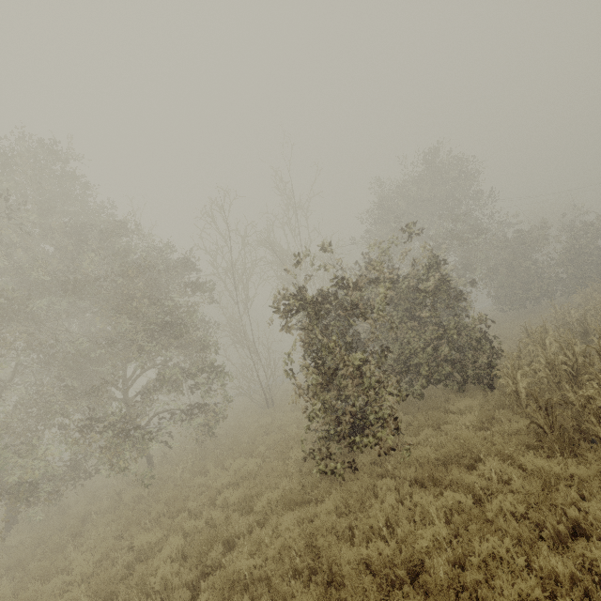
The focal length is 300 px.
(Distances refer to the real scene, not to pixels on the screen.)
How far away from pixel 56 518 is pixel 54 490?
5.53 feet

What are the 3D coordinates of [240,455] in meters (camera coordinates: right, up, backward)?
(-2.34, -6.09, -11.78)

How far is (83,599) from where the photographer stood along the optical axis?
596cm

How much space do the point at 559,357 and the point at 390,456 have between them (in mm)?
4974

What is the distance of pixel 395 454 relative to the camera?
26.0ft

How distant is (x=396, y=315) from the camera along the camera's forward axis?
410 inches

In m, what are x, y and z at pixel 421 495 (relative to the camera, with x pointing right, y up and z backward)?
(2.21, -3.57, -5.51)

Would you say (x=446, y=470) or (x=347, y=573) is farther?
(x=446, y=470)

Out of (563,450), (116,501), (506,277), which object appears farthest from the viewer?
(506,277)

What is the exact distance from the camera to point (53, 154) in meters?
13.3

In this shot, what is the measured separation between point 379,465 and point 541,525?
13.3 ft

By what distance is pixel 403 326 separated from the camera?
10.7 m

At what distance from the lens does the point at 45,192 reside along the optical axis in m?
15.3

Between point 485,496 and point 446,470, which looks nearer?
point 485,496

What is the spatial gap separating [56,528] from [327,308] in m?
13.1

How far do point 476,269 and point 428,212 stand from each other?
5.53m

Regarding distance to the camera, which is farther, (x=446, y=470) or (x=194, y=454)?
(x=194, y=454)

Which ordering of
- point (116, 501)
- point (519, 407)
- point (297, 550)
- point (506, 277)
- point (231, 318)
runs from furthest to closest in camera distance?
point (506, 277)
point (231, 318)
point (116, 501)
point (519, 407)
point (297, 550)

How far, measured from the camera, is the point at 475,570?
12.9ft

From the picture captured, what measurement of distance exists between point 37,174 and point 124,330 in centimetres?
736

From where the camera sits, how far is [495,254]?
21.8m

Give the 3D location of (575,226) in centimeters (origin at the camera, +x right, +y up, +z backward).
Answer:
(2057, 552, -2250)
